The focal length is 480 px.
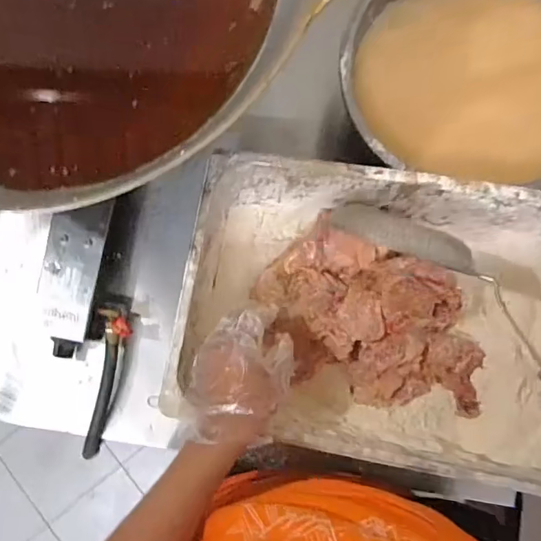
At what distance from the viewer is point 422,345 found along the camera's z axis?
2.104 ft

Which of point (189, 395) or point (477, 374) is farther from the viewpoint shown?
point (477, 374)

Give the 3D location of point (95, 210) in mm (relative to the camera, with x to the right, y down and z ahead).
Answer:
(-245, -79, 644)

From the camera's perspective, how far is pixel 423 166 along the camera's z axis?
2.257ft

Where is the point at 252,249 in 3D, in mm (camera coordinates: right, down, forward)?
(-32, -24, 692)

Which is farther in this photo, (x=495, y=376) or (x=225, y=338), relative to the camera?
(x=495, y=376)

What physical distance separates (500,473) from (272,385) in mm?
265

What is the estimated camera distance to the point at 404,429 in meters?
0.602

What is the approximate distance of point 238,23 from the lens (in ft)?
1.725

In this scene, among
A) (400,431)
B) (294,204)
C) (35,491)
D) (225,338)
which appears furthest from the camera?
(35,491)

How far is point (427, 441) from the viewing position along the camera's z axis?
1.935 feet

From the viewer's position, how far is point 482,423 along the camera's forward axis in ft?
2.059

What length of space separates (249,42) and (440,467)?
49.0 centimetres

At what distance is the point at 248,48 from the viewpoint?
52.5 cm

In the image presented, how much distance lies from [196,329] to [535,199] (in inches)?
16.01

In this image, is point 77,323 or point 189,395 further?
point 77,323

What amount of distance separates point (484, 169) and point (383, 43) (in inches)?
8.35

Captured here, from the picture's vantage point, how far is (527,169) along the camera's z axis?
65.6 cm

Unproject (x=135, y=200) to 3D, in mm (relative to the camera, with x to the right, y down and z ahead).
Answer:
(-217, -105, 748)

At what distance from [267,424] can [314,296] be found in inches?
8.08

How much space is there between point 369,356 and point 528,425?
204mm

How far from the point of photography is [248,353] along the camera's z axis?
500mm

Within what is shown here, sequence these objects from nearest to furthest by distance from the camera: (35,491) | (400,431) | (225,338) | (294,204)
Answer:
(225,338)
(400,431)
(294,204)
(35,491)
